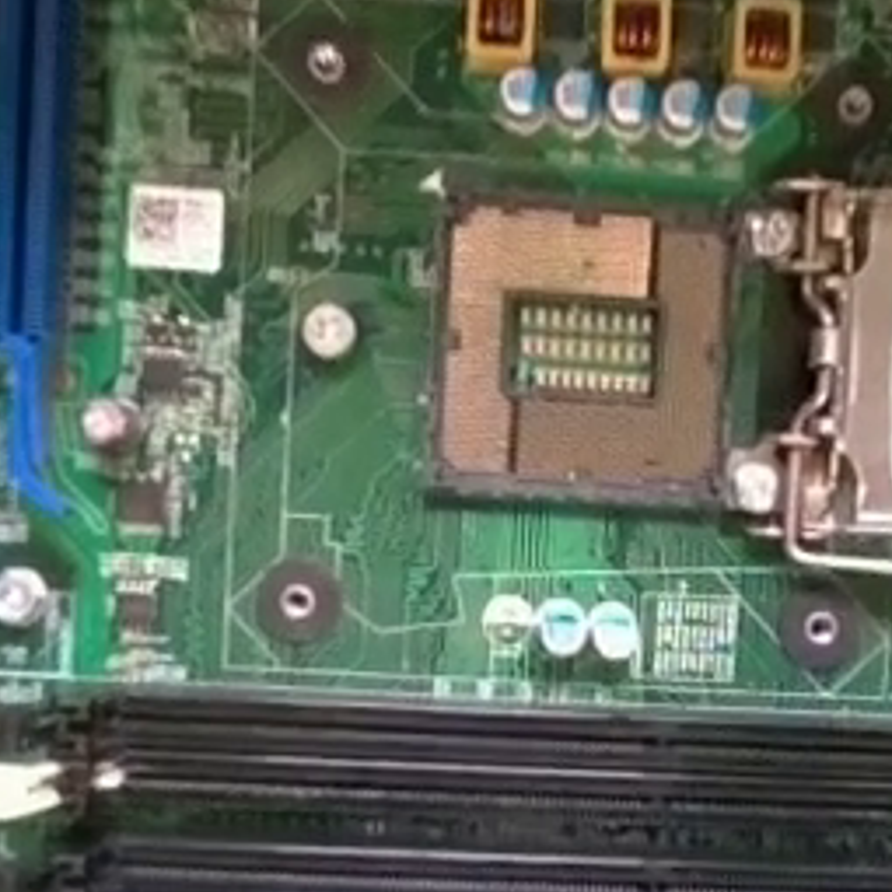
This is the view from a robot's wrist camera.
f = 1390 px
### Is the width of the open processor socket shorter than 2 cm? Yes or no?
no

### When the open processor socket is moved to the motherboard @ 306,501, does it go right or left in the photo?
left

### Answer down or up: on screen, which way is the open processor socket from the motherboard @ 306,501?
up

